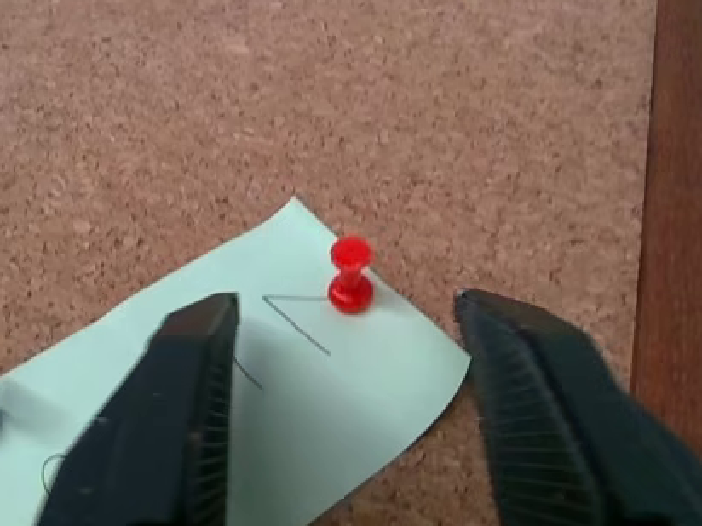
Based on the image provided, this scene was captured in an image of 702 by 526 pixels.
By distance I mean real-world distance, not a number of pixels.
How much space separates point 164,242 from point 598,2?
0.124 m

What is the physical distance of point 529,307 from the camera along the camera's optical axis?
9.3 centimetres

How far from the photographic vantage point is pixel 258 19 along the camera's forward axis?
17.1 centimetres

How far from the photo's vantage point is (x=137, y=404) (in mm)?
68

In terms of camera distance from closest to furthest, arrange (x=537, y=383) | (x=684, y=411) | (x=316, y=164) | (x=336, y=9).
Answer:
(x=537, y=383), (x=684, y=411), (x=316, y=164), (x=336, y=9)

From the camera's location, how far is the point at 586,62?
15.6 cm

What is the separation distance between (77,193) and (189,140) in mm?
26

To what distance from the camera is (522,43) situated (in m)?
0.162

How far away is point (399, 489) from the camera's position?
0.096 meters

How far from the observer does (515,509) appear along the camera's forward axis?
0.078m

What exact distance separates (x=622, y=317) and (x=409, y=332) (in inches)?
1.38

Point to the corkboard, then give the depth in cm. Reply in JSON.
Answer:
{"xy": [87, 68], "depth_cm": 15.9}

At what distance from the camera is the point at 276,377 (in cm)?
10.6

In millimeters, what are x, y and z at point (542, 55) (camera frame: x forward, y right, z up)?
(159, 44, 48)

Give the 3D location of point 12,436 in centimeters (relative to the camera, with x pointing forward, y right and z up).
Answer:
(9.9, -5.2, -2.7)

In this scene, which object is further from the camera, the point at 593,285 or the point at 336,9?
the point at 336,9

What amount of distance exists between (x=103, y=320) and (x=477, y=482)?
66 millimetres

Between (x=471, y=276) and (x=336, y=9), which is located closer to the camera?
(x=471, y=276)

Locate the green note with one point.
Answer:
(241, 409)
